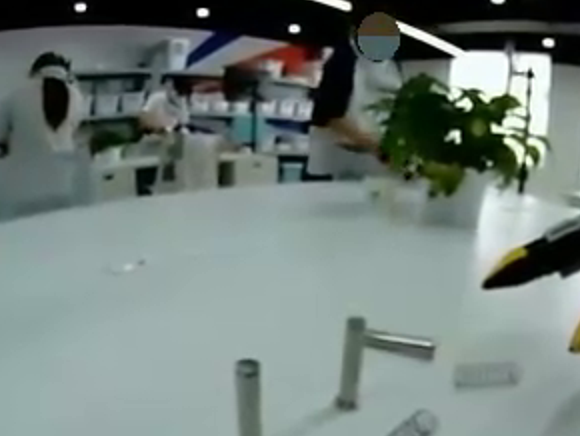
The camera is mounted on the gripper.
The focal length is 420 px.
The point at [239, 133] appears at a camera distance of 417 cm.
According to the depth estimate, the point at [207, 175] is 283 cm from the camera.
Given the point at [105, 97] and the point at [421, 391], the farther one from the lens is the point at [105, 97].
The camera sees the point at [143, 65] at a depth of 437 cm.
